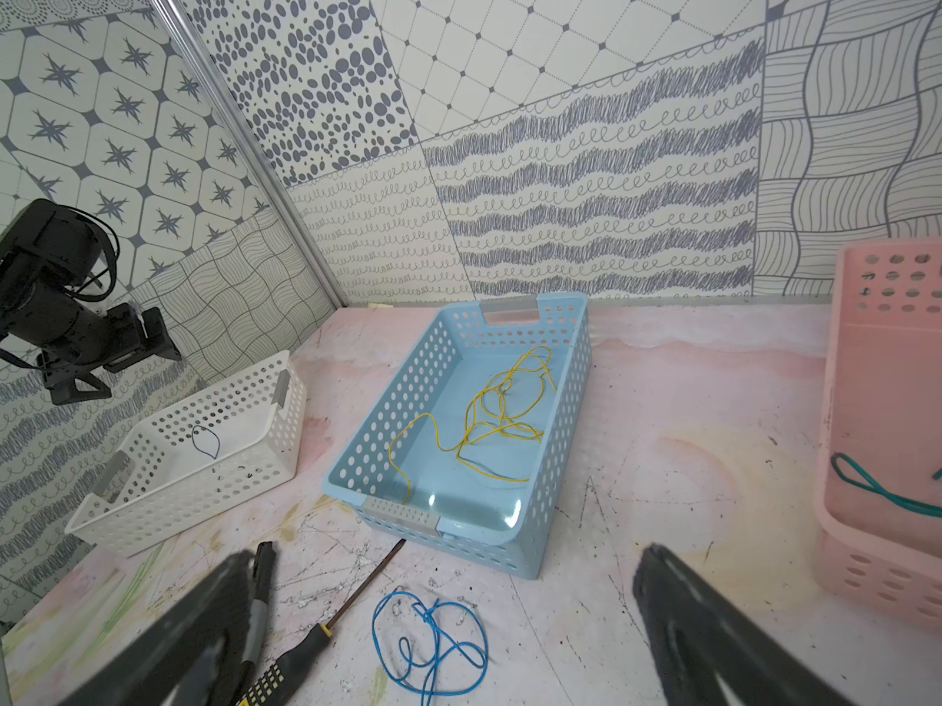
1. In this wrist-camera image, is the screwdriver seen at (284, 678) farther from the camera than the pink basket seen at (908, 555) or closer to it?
farther
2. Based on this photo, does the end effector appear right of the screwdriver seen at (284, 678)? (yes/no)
Yes
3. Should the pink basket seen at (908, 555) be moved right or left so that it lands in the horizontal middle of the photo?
left
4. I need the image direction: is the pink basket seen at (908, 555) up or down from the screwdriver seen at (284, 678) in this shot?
up
